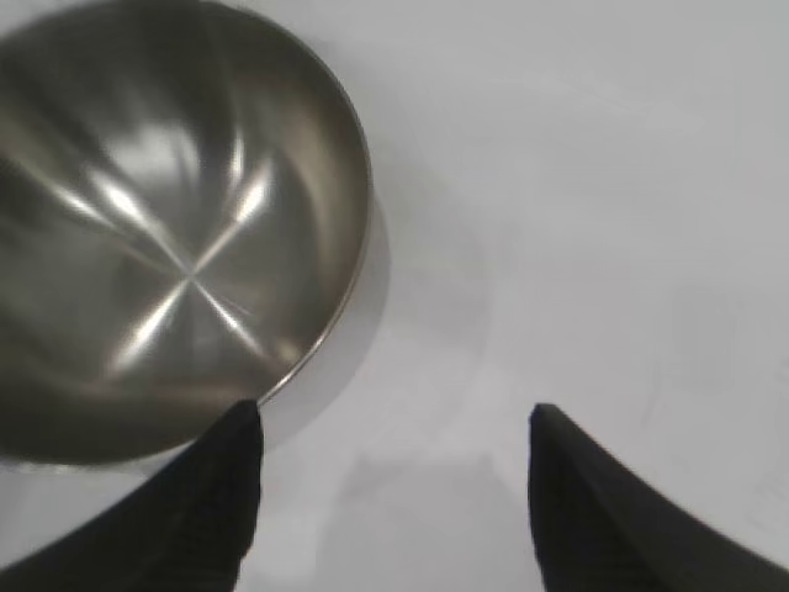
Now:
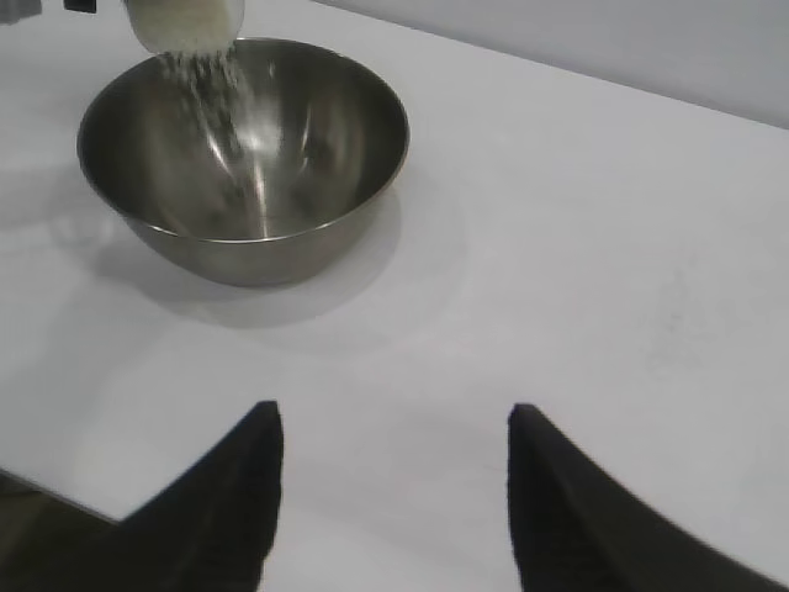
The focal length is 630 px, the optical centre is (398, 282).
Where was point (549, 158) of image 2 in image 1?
[602, 129]
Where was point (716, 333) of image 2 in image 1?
out of view
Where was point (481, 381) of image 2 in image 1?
[495, 556]
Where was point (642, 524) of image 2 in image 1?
on the gripper
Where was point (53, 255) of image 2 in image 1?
out of view
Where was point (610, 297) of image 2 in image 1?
[687, 389]
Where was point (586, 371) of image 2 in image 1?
hidden
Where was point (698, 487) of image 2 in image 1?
out of view
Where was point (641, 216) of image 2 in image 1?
[742, 228]
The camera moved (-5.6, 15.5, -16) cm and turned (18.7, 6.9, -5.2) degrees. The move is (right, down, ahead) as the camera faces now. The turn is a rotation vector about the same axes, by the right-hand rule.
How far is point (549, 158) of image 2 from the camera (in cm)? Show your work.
Match in image 1: (602, 129)
Lens distortion: small
Corrected for the turn = (602, 129) rotated by (-18.7, -6.9, 5.2) degrees = (520, 354)
Shift in y = 354 - 158 = 196 px
Pixels from centre = 354 - 282 = 72 px
Depth = (focal length * move down - pixels from centre * move ahead) / shift = (630 * 15.5 - 72 * (-16)) / 196 = (9765 - (-1152)) / 196 = 10917 / 196 = 55.7 cm
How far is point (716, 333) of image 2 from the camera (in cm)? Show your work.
Match in image 1: out of view, so can't triangulate
Depth by eye: about 44.2 cm
